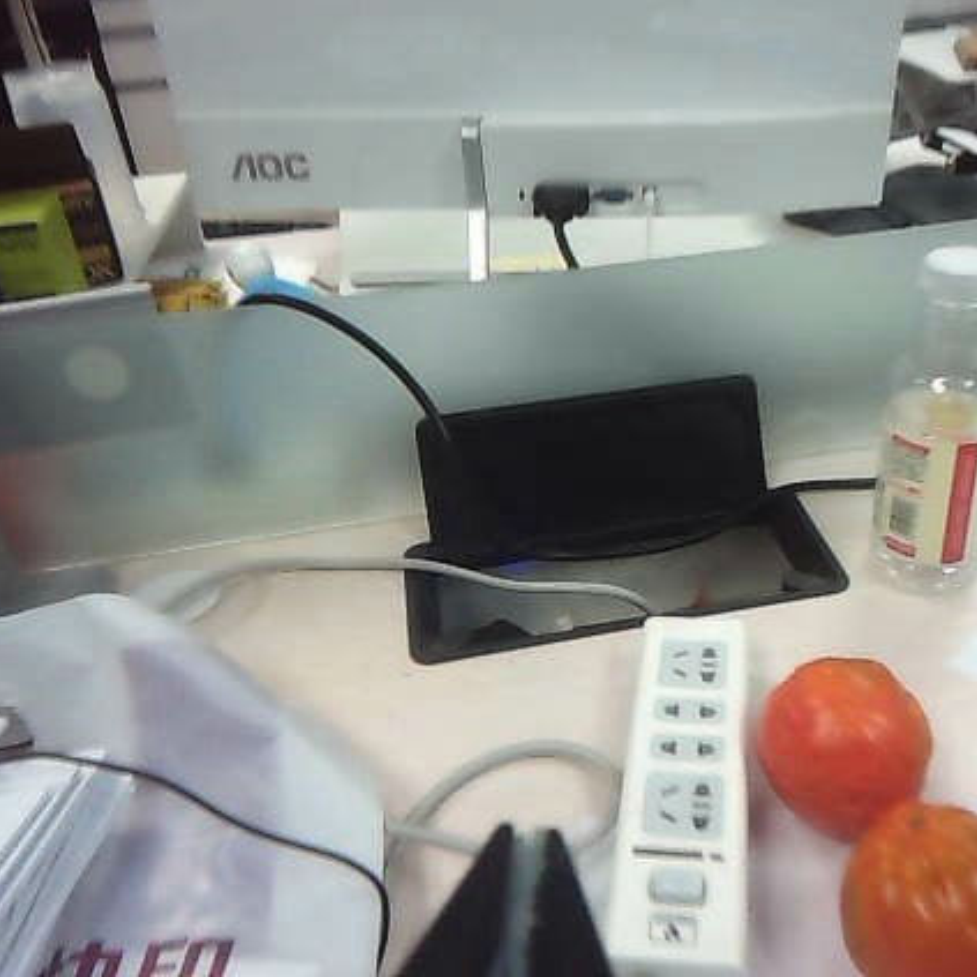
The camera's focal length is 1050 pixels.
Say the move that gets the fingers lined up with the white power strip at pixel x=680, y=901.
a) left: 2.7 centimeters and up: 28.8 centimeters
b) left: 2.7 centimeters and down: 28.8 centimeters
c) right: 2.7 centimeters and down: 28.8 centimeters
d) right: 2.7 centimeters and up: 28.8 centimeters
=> c
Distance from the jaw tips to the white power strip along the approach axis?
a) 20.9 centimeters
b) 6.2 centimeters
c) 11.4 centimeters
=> a
